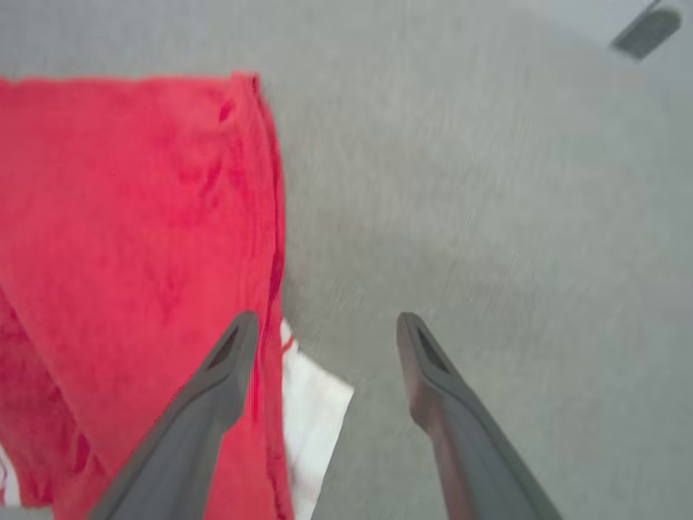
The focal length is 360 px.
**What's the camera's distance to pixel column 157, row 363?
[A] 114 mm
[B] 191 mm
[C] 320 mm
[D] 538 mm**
B

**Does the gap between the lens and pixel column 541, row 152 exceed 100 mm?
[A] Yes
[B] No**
A

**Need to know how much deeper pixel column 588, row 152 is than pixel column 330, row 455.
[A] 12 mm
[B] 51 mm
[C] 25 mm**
B

